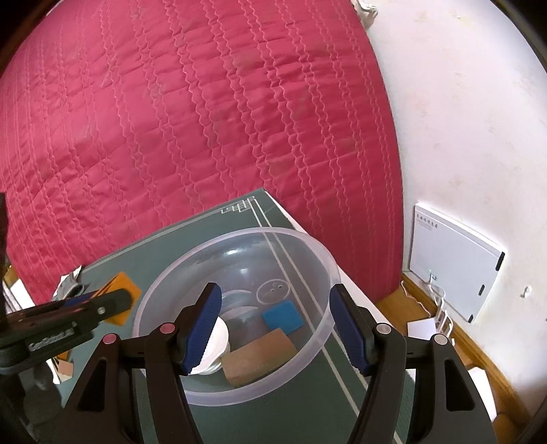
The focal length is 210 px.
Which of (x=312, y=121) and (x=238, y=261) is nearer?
(x=238, y=261)

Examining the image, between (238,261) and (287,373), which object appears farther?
(238,261)

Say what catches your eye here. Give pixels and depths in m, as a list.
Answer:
- tan wooden block (258, 355): 0.144 m
- red quilted cover (191, 119): 0.434 m
- white panel (451, 270): 0.537 m
- blue block (284, 318): 0.176 m
- white lid (213, 345): 0.155 m

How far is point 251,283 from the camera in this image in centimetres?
24.3

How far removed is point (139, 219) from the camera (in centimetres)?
49.2

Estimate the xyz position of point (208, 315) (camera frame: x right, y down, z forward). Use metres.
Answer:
(-0.032, 0.041, 0.094)

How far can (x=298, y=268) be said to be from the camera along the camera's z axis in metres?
0.243

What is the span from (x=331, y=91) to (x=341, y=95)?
31 mm

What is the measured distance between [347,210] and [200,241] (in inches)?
17.89

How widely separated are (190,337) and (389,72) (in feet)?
2.615

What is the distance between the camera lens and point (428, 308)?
28.19 inches

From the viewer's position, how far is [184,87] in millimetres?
395

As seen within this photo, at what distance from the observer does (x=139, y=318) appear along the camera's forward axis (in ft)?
0.610

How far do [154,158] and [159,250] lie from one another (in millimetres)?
234

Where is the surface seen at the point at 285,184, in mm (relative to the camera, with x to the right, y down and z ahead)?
(31, -125, 558)

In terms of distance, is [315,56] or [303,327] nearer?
[303,327]

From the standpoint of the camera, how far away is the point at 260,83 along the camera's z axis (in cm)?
43.6

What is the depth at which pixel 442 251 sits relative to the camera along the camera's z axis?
567 millimetres
